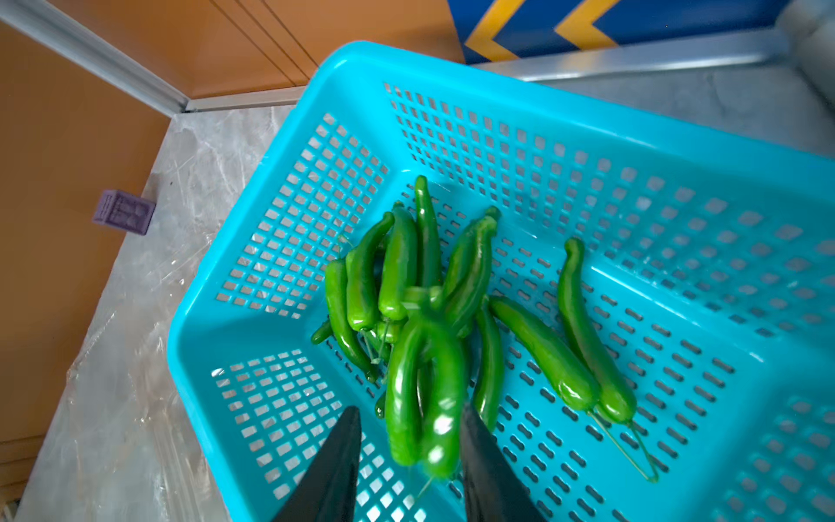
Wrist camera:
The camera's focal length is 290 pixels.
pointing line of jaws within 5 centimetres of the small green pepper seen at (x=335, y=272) no
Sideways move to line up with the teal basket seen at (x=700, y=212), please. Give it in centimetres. right by 12.0 centimetres
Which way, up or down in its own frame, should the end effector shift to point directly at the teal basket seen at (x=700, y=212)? up
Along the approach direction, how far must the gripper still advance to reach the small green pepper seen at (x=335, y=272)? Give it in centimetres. 15.5 centimetres
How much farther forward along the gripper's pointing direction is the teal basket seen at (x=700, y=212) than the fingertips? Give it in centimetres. 5.4 centimetres
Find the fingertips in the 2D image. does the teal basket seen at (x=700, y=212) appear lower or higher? higher
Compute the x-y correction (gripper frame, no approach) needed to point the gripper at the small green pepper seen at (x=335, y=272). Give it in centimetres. left by 6.5 centimetres; down by 3.6 centimetres
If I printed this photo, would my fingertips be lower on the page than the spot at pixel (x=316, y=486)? no
